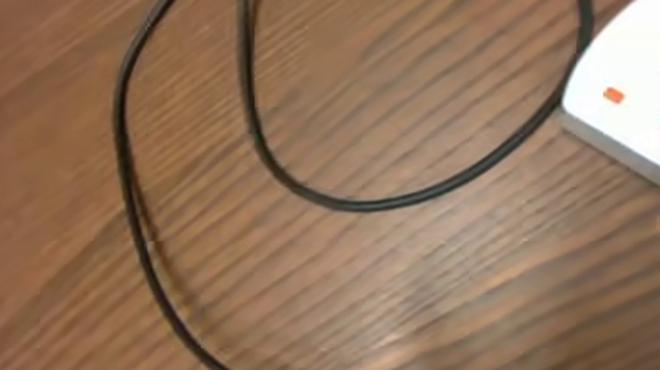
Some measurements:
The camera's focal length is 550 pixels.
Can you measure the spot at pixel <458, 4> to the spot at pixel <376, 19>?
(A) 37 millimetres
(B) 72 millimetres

A

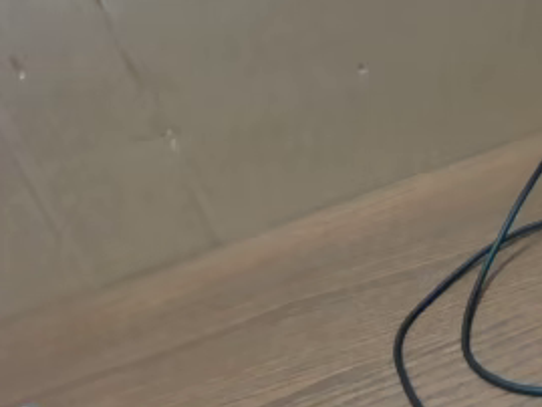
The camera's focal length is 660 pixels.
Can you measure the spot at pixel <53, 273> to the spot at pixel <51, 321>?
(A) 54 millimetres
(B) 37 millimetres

A

